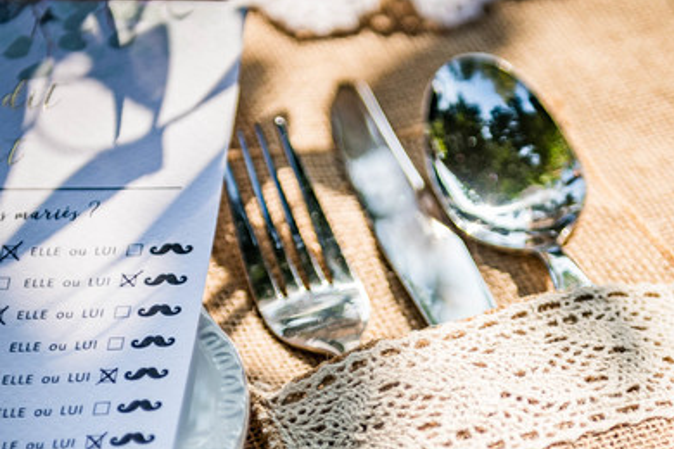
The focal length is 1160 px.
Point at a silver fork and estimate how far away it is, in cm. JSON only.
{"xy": [286, 287], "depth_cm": 27.0}
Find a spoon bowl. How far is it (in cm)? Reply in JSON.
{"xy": [503, 163], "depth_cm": 29.3}
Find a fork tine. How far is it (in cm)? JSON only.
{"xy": [315, 209], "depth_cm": 28.5}
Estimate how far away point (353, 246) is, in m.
0.287
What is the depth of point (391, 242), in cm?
28.4
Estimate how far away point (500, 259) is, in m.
0.287
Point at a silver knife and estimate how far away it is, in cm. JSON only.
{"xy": [403, 213], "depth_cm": 28.8}
